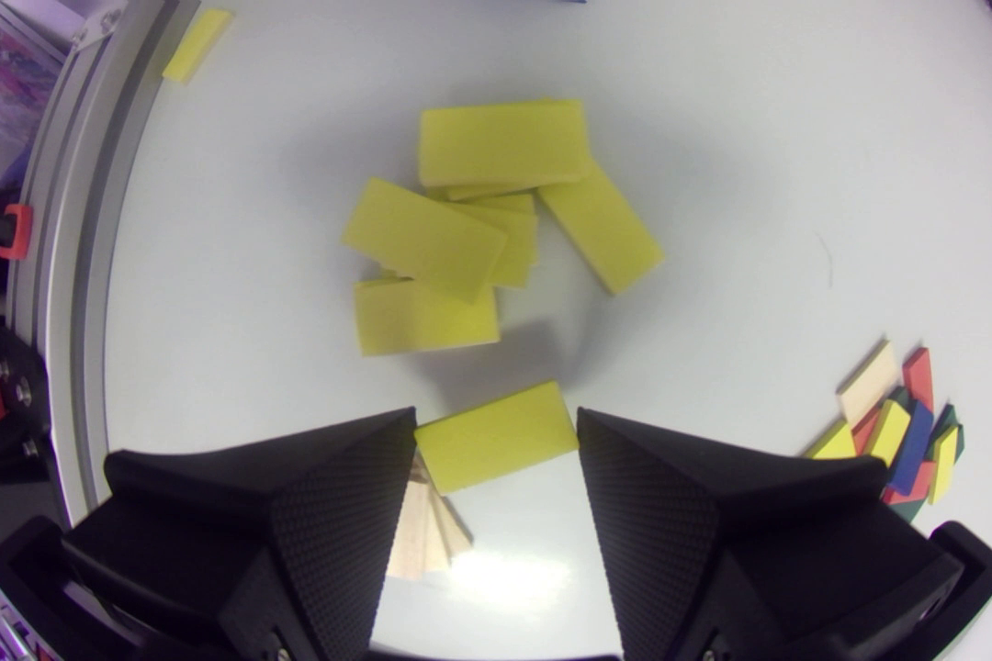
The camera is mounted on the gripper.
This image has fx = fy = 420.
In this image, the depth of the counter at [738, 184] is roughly 129 millimeters.
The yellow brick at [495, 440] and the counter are 123 millimeters apart.
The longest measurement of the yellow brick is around 49 millimeters.
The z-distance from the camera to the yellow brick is 130 millimeters.
